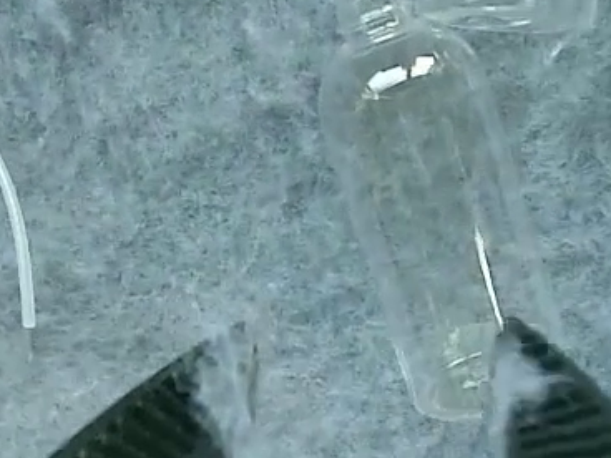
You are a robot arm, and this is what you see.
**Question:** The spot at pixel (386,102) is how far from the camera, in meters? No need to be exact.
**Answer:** 0.20

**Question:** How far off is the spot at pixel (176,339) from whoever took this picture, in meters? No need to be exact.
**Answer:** 0.21

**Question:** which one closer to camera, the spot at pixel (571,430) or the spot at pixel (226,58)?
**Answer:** spot at pixel (571,430)

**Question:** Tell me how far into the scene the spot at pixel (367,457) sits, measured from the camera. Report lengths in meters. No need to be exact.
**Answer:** 0.22

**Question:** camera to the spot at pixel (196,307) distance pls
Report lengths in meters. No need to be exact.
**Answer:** 0.21

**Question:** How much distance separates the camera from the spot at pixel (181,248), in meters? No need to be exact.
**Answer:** 0.21

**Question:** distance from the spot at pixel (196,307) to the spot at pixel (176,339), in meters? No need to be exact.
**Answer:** 0.01

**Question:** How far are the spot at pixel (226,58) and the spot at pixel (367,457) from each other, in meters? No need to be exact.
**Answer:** 0.12

